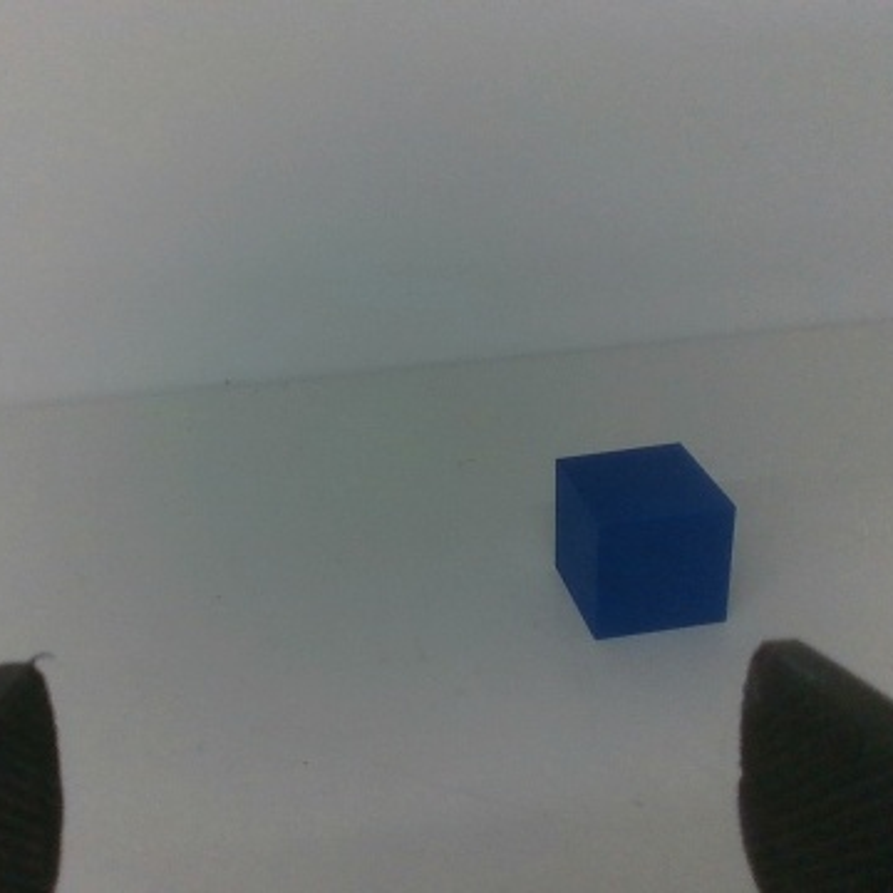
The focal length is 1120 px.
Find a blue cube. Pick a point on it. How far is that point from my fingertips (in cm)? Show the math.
Where the fingertips would meet: at (409, 721), depth ≈ 11.9 cm
Blue cube: at (646, 517), depth ≈ 38.7 cm
Forward = object depth - fingertip depth = 38.7 - 11.9 = 26.8 cm
Right of the fingertips ≈ 9.0 cm
Down from the fingertips ≈ -0.6 cm
Distance = √(forward² + right² + down²) = √(26.8² + 9.0² + (-0.6)²) = 28.3 cm
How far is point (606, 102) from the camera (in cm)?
58.2
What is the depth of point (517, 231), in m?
0.610
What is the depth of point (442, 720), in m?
0.383
